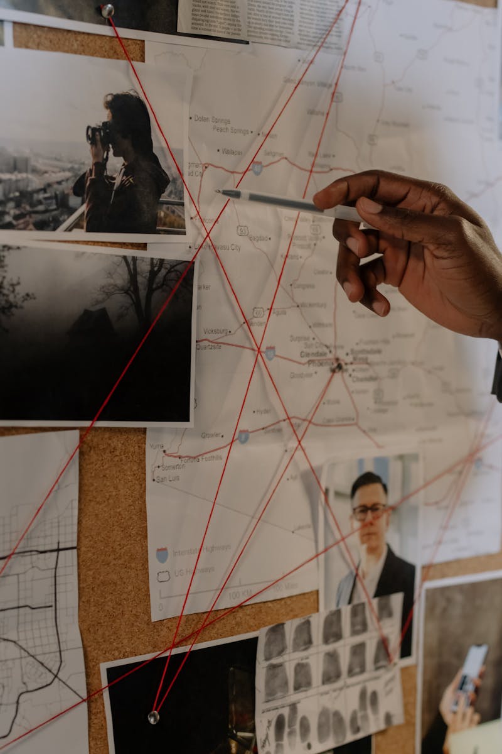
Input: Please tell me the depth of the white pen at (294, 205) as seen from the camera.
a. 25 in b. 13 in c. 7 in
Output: a
